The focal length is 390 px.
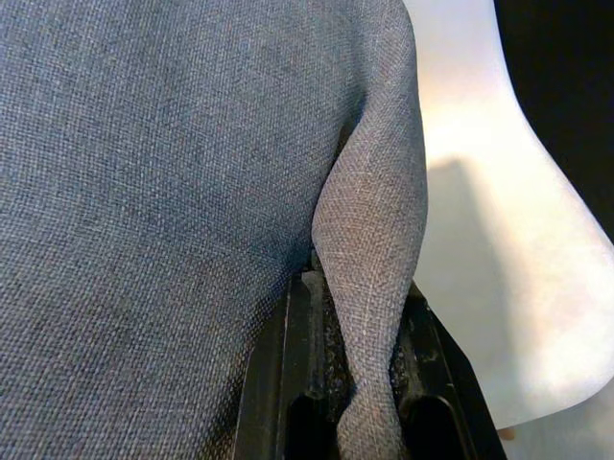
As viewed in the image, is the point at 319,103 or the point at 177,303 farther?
the point at 319,103

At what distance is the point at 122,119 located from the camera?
0.08m

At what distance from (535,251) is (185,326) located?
1.260ft

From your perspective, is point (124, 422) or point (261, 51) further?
point (261, 51)

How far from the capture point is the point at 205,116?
91 millimetres

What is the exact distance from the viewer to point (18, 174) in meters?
0.07

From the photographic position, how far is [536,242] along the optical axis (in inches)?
14.94

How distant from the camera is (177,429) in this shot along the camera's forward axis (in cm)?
7.0

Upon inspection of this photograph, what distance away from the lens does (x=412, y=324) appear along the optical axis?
7.2 cm

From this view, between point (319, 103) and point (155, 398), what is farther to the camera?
point (319, 103)

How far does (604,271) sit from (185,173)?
0.38 meters

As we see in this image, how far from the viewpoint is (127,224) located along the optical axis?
77 mm

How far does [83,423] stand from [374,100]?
0.324ft

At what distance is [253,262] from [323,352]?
1.19 inches

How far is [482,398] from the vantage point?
2.46 inches

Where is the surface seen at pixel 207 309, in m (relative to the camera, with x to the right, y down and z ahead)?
(-0.021, 0.017, 0.081)

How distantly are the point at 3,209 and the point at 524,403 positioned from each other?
0.33 metres

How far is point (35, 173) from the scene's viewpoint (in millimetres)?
72

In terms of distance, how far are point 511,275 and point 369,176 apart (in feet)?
1.09

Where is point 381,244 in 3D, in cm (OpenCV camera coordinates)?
(1.5, 0.4, 7.8)

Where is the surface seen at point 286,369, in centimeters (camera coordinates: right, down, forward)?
(-0.3, 2.4, 6.5)
